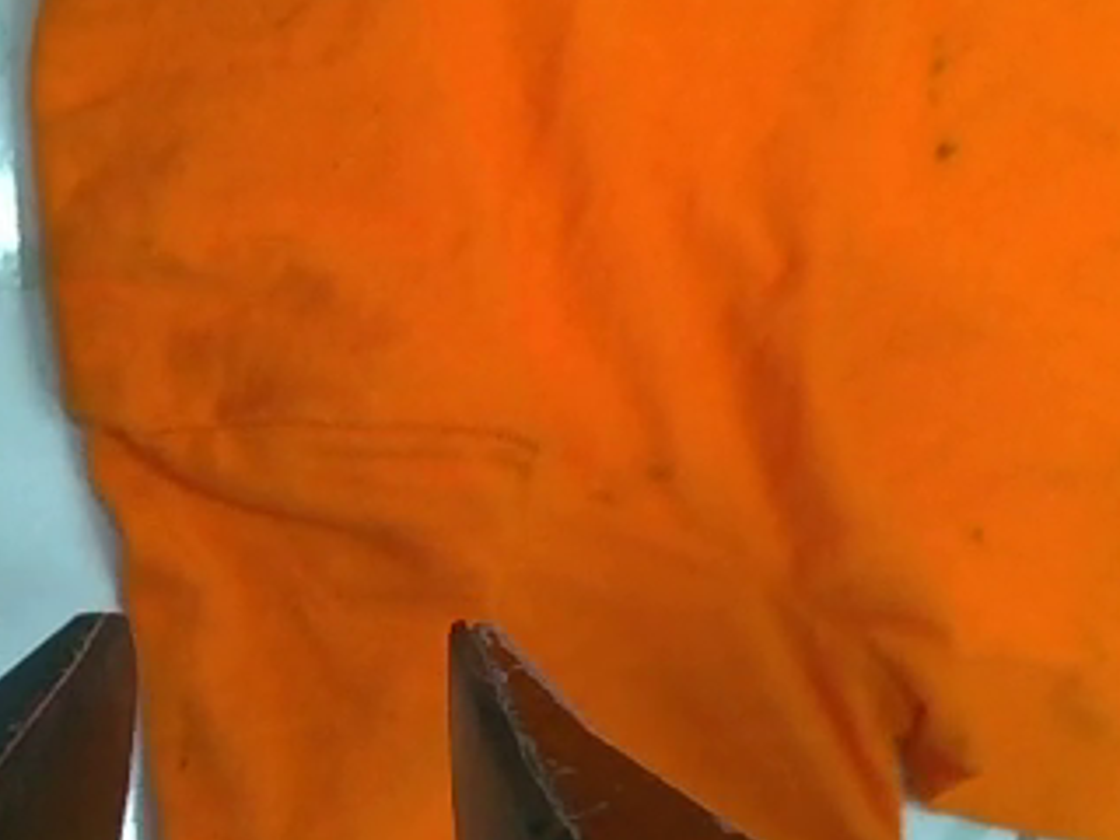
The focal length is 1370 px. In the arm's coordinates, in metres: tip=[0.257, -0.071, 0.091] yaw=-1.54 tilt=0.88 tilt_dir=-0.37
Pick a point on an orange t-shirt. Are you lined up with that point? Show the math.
Orange t-shirt: at (747, 103)
Going straight down, the gripper lands at: (86, 542)
Error right in the picture ≈ 0.136 m
Error up in the picture ≈ 0.083 m
Picture right, in the arm's axes = (cos(yaw), sin(yaw)) = (cos(-1.54), sin(-1.54)) = (0.031, -1.000)
Picture up, in the arm's axes = (-sin(yaw), cos(yaw)) = (1.000, 0.031)
Move = error right × picture right + error up × picture up = 0.136 × (0.031, -1.000) + 0.083 × (1.000, 0.031) = (0.087, -0.133) m
Target = tip + move = (0.257, -0.071) + (0.087, -0.133) = (0.344, -0.204) m
Length of the move = √(0.087² + (-0.133)²) = 0.159 m
Lined up (within 0.02 m)? 0.159 ≥ 0.02, so no
